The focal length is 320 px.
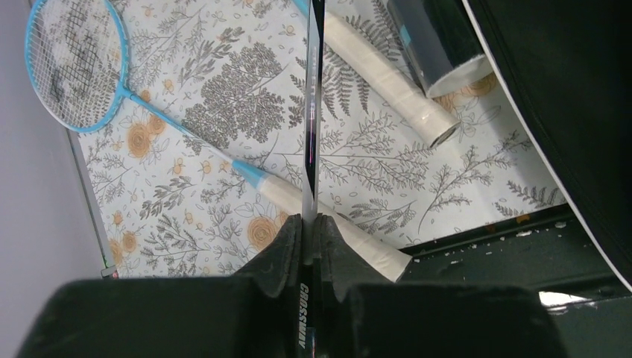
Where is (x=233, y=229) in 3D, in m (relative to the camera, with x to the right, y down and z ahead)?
(-0.097, 0.054, 0.369)

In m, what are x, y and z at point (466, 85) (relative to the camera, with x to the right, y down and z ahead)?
(0.123, -0.080, 0.262)

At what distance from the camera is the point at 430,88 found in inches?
9.08

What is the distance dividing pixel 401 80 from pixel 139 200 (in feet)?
1.20

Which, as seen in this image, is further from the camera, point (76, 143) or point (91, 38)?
point (76, 143)

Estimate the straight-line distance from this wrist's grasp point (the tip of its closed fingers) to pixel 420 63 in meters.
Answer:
0.15

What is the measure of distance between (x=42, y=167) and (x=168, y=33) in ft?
1.08

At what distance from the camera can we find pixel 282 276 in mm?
79

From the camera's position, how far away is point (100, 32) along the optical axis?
0.44 metres

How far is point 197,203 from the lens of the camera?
1.273 ft

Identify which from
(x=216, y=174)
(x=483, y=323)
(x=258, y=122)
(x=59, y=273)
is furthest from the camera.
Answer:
(x=59, y=273)

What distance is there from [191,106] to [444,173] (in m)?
0.29

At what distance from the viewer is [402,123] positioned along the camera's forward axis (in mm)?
288

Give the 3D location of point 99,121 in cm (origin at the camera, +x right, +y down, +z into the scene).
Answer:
(-30.3, -8.4, 44.1)

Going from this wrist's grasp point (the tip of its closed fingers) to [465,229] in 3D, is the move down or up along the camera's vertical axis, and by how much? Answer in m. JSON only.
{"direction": "down", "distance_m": 0.021}

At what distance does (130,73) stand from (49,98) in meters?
0.18

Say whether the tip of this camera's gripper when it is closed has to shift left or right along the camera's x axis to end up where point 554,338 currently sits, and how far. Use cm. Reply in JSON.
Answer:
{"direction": "right", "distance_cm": 2.5}

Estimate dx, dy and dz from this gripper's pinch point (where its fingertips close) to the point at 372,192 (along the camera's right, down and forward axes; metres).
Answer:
(0.054, -0.010, 0.153)

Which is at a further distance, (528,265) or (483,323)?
(528,265)

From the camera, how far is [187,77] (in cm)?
38.2

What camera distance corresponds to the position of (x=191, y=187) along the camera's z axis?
390mm

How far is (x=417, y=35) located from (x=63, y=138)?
562 mm

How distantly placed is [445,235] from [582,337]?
0.12 metres

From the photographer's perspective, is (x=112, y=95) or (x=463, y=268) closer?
(x=463, y=268)

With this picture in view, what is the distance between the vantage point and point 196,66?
376 millimetres

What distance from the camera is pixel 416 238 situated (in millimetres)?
289

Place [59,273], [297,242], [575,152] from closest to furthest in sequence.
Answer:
[297,242] → [575,152] → [59,273]
